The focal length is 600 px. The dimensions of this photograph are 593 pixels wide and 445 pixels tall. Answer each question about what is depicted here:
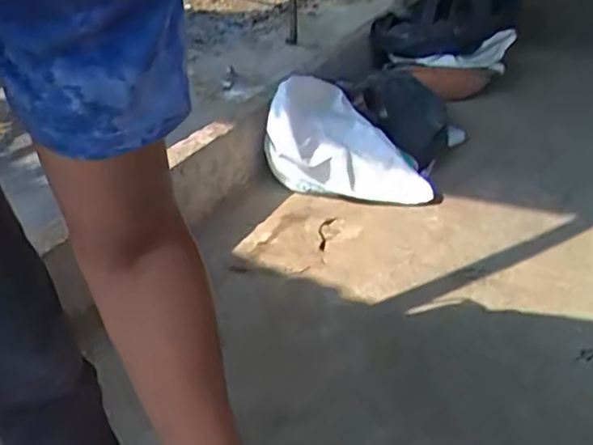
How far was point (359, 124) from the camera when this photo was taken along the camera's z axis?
1.752 m

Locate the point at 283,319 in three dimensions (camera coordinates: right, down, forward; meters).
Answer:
(-0.030, 0.228, 1.426)

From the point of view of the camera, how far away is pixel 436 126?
2.137m

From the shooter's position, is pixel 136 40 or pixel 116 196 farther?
pixel 116 196

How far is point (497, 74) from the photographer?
2.764 meters

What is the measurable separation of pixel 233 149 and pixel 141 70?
161.5cm

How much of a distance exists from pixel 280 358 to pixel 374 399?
27.9 cm

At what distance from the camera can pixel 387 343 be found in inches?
49.35

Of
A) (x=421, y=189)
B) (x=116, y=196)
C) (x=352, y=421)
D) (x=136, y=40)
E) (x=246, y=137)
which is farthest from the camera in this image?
(x=246, y=137)

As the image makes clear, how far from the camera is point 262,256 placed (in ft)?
5.303

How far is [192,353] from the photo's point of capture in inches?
16.82

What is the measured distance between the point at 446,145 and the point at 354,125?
1.583 feet

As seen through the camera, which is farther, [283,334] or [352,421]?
[283,334]

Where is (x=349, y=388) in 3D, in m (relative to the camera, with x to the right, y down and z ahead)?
(0.109, 0.338, 1.231)

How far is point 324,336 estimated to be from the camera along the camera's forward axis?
132.3 cm

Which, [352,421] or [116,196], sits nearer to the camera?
[116,196]

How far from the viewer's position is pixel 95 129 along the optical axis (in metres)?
0.299

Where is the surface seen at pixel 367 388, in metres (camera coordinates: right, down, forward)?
(0.142, 0.332, 1.208)

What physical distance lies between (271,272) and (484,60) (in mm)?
1254

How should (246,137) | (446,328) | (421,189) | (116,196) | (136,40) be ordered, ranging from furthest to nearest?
1. (246,137)
2. (421,189)
3. (446,328)
4. (116,196)
5. (136,40)

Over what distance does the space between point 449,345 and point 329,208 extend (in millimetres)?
608

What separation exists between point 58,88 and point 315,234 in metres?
1.461

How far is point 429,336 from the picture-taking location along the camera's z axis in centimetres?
139.5
